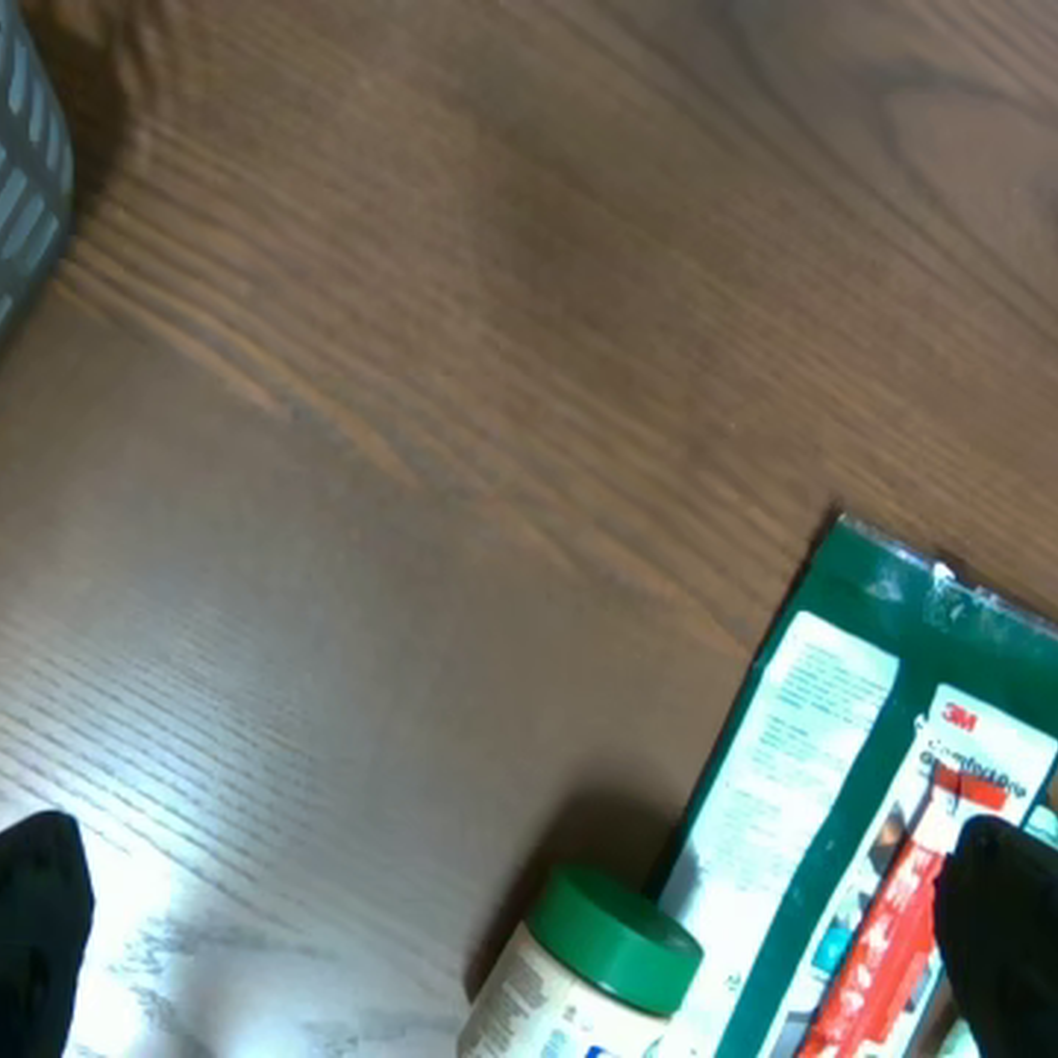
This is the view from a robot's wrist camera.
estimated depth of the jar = 13.3 inches
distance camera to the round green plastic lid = 13.4 inches
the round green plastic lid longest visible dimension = 2.4 inches
